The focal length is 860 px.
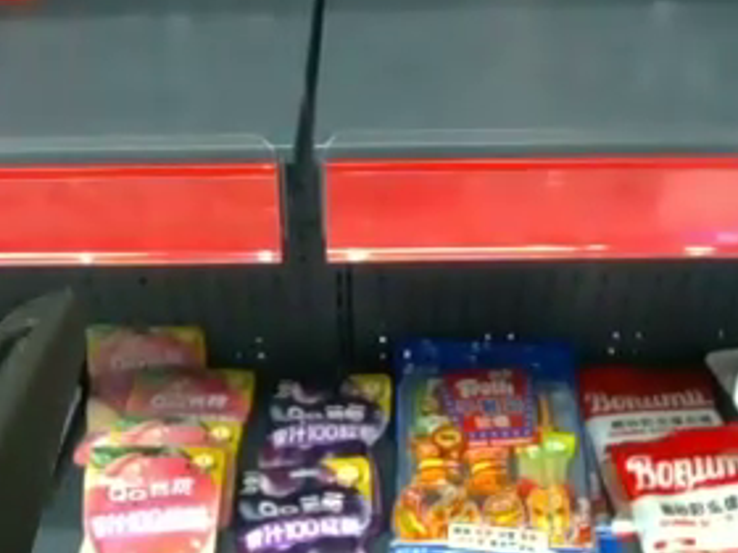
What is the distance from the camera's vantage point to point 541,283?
2.452 feet

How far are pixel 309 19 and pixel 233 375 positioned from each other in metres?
0.395

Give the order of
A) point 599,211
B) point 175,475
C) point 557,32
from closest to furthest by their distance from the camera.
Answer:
point 599,211, point 557,32, point 175,475

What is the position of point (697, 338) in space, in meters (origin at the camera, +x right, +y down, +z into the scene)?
(0.293, 0.058, 0.778)

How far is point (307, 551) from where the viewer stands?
2.035ft

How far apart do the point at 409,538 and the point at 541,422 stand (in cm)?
15.4

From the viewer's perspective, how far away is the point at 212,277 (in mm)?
763

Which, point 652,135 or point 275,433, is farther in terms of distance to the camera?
point 275,433

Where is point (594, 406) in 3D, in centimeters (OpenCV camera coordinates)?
(19.0, 11.3, 72.9)

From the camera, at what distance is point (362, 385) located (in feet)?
2.441

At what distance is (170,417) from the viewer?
70.6 cm

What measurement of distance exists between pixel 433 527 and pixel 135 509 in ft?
0.739

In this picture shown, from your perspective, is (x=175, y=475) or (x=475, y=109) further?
(x=175, y=475)

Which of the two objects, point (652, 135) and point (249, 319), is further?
point (249, 319)

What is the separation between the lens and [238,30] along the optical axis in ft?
1.429

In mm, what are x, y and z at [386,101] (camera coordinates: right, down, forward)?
(6, -72, 371)

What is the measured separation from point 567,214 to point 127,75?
207 mm

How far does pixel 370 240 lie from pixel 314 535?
14.04 inches

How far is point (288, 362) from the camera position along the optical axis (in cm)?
79.9

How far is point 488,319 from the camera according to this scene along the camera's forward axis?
2.508 ft

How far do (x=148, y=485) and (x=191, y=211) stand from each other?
37.3 centimetres

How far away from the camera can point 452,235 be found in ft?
1.129

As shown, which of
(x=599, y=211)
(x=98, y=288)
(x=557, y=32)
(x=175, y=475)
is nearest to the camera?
(x=599, y=211)
